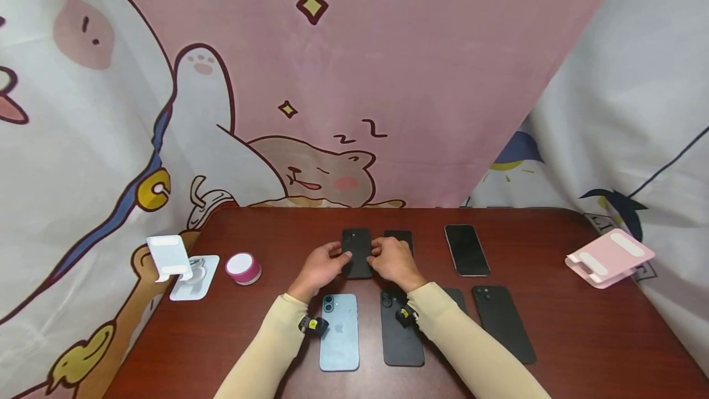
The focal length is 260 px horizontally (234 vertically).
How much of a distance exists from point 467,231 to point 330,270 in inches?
14.47

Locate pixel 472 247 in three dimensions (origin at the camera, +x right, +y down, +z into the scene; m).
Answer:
(0.293, 0.120, 0.609)

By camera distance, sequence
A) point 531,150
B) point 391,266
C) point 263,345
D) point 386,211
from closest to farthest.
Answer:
point 263,345
point 391,266
point 531,150
point 386,211

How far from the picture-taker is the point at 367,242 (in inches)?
24.80

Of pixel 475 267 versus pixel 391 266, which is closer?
pixel 391 266

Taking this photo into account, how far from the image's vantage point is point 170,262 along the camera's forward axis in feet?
1.76

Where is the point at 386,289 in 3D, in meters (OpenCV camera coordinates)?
(0.083, 0.207, 0.547)

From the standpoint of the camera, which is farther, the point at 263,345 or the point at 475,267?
the point at 475,267

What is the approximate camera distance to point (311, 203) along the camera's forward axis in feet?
2.42

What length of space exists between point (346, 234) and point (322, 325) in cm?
24.5

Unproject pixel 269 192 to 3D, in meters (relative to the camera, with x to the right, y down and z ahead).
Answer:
(-0.213, -0.027, 0.715)

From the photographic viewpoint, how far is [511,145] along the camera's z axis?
0.56 metres

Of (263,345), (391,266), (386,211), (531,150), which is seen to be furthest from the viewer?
(386,211)

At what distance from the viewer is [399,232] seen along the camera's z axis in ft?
2.11

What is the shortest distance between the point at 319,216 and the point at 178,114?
1.346 ft

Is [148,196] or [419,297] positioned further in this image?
[148,196]

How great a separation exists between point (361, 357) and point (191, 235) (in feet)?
1.81

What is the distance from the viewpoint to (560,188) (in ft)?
1.98

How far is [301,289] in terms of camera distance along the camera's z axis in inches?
17.92

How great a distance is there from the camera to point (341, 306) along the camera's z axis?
0.53 meters

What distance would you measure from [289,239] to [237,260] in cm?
14.0

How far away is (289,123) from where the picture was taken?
0.51 metres

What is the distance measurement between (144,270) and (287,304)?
0.32 m
